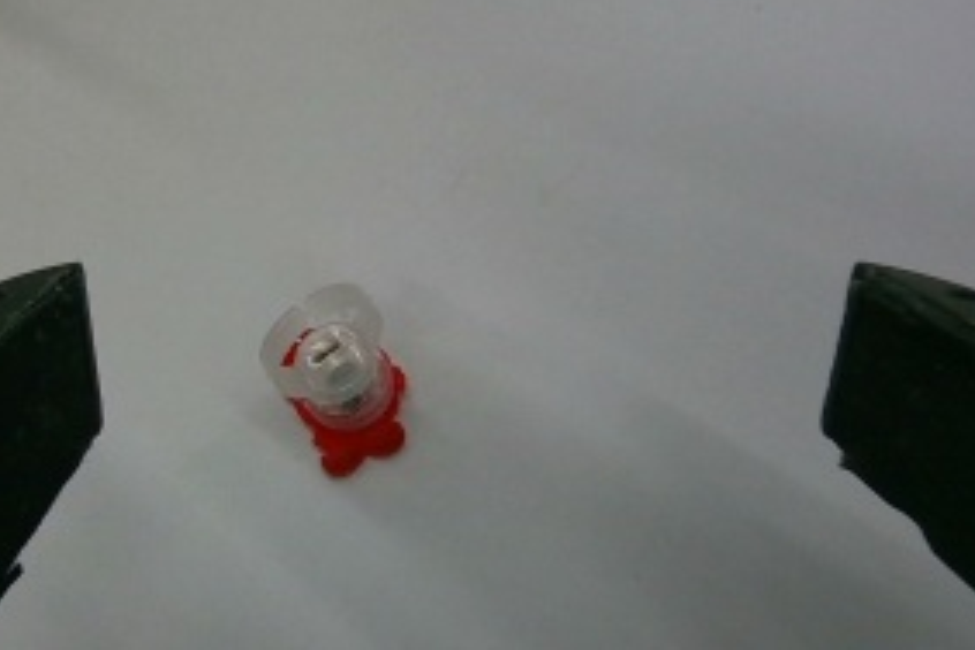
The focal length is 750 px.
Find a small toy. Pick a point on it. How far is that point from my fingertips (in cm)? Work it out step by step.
Where the fingertips would meet: pixel (449, 278), depth ~ 11.2 cm
Small toy: pixel (333, 368), depth ~ 12.6 cm
Ahead = object depth - fingertip depth = 12.6 - 11.2 = 1.4 cm
Right of the fingertips ~ -1.8 cm
Down from the fingertips ~ 1.6 cm
Total distance = sqrt(ahead**2 + right**2 + down**2) = sqrt(1.4**2 + (-1.8)**2 + 1.6**2) = 2.8 cm
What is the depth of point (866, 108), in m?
0.154
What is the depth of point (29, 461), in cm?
7.3
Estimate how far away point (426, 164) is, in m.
0.162
